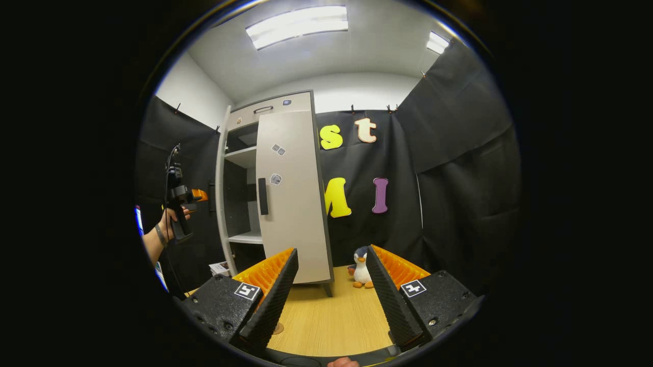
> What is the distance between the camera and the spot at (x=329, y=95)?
1291 millimetres
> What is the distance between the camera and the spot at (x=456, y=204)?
727 millimetres
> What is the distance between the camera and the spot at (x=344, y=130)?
1181 millimetres
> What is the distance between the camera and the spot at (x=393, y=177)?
1151 millimetres
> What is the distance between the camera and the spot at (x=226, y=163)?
619 millimetres
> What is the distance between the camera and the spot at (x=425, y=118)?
831 millimetres
